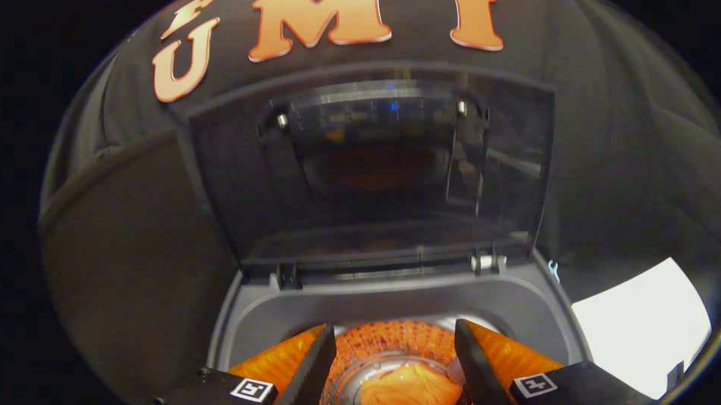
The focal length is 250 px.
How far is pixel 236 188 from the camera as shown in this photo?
0.912 feet

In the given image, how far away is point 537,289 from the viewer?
20.4 cm

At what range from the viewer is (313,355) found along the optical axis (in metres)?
0.101

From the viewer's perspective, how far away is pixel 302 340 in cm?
11.6

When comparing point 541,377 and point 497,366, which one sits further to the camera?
point 497,366

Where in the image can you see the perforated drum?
[395,339]

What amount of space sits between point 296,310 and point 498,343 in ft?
0.784

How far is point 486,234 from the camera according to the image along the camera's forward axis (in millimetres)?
277

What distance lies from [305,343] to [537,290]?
24.4 centimetres

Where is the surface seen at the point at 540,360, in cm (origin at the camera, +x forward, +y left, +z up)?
(6.5, -7.8, -7.9)

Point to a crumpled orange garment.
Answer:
[409, 402]

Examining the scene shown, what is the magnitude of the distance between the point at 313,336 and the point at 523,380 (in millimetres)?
114

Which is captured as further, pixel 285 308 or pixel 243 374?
pixel 285 308

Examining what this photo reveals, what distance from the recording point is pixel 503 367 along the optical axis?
0.069m

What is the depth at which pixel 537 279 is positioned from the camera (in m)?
0.220

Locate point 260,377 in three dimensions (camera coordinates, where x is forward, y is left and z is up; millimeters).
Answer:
(74, 48, -83)

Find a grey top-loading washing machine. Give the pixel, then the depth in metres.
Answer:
(259, 321), 0.245 metres

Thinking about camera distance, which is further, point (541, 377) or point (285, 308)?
point (285, 308)

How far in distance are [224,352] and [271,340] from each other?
0.074m

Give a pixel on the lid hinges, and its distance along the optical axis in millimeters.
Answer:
[486,260], 256 millimeters

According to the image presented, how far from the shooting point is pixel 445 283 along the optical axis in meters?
0.244
